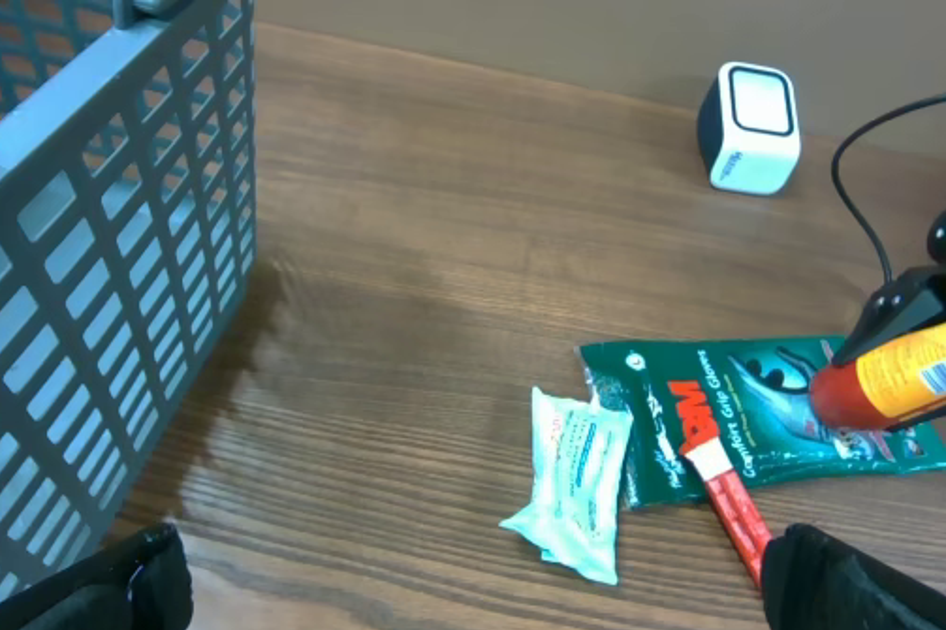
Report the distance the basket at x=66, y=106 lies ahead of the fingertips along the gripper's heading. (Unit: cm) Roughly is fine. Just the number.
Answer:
13
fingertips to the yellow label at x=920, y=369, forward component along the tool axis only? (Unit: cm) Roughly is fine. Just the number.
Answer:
29
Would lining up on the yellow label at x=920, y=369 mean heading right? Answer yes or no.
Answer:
Yes.
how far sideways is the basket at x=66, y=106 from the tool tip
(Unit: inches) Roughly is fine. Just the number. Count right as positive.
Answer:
-5
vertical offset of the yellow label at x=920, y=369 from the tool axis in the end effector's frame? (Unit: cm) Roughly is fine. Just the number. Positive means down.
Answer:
13
